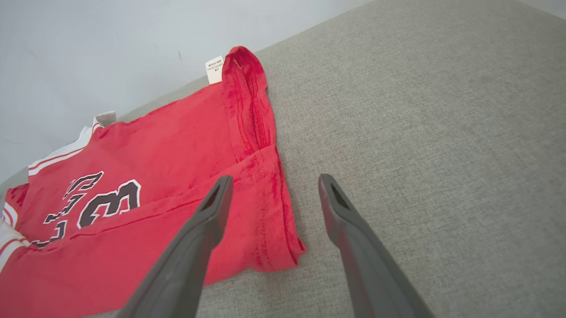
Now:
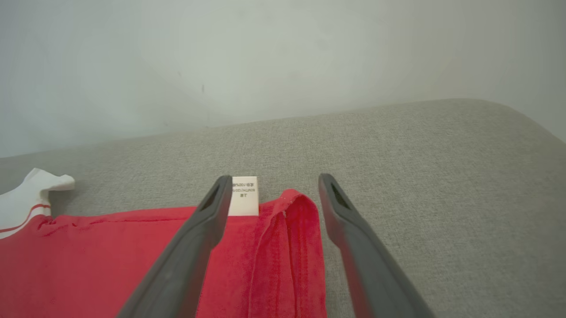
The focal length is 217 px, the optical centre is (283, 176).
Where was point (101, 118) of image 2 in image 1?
[101, 107]
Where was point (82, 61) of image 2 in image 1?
[70, 57]
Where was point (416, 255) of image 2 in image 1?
[349, 96]
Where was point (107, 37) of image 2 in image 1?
[84, 28]
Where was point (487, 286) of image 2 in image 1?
[404, 98]
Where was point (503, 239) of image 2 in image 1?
[421, 67]
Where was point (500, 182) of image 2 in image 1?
[425, 33]
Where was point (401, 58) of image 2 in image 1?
out of view
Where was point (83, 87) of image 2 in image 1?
[78, 82]
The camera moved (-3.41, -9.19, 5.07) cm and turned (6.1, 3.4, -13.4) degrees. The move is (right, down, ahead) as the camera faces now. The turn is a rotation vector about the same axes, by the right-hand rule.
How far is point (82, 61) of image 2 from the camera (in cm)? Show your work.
Match in image 1: (70, 57)
Lens distortion: too large to triangulate
Estimated depth ≈ 39.1 cm
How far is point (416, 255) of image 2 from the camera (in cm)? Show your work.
Match in image 1: (349, 96)
Lens distortion: small
Without the rotation = (349, 96) rotated by (-6.1, -3.4, 13.4) degrees = (347, 137)
Shift in y = 137 - 255 = -118 px
Pixels from centre = 137 - 176 = -39 px
Depth = (focal length · move down - pixels from centre · move ahead) / shift = (217 · (-9.19) - (-39) · 5.07) / (-118) = (-1994.23 - (-197.73)) / (-118) = -1796.5 / (-118) = 15.2 cm
